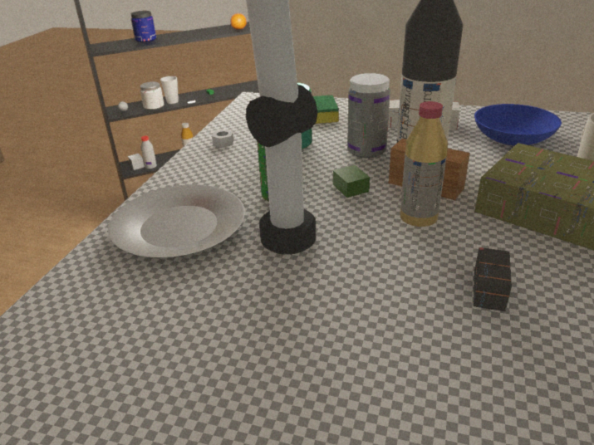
The straight-line distance between the bowl at [517, 124] and the spot at [154, 93] is 154 cm.
Comparing the bowl at [517, 124] with the spot at [438, 163], the object at greater depth is the bowl at [517, 124].
In this image, the depth of the bottle at [424, 168] is roughly 72 cm.
Relative to the camera, the jar at [368, 114] sits at a depth of 91 cm.
